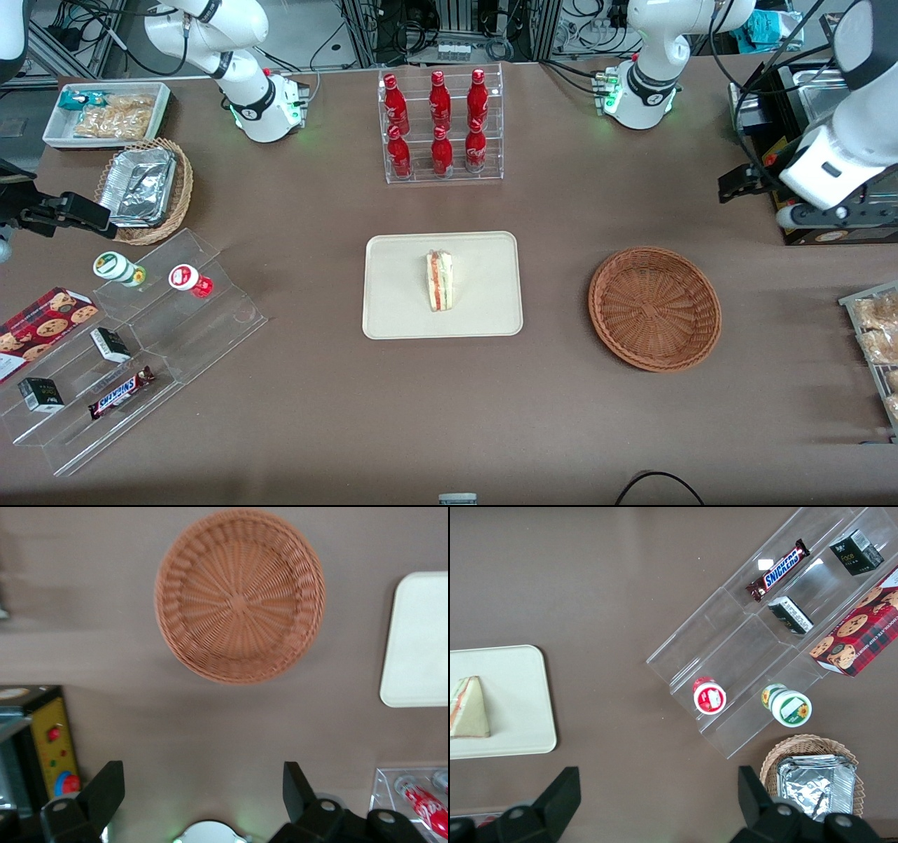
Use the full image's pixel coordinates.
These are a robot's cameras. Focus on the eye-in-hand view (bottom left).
Sideways move to line up with the basket at column 239, row 594, please. Give it in cm. No need to be exact. Return JSON. Use signs: + is right.
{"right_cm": 4}
In the gripper's own coordinates, how far up or down is the basket at column 239, row 594 from its approach axis? Give it in cm. No need to be exact. Return JSON. Count up as positive.
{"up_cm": 15}
What's the distance from my viewpoint to the basket at column 239, row 594? Give it in cm. No need to be exact. Return JSON.
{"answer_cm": 50}
